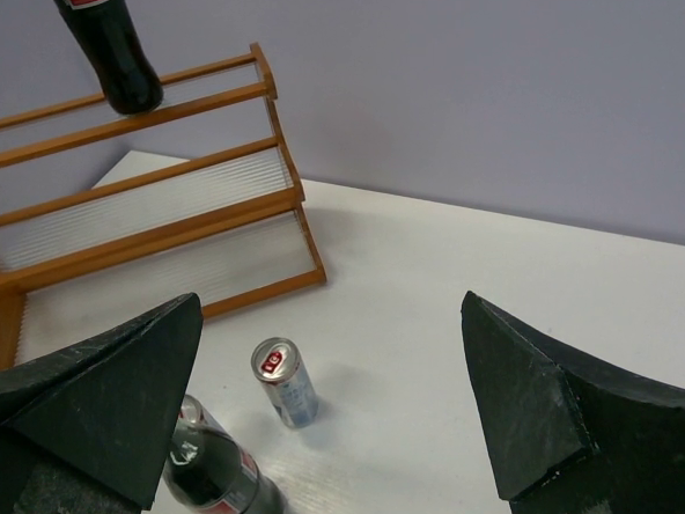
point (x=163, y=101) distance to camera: 21.1 in
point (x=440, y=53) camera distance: 23.8 in
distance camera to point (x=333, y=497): 20.0 in
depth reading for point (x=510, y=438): 4.1 in
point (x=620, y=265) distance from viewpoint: 26.1 in
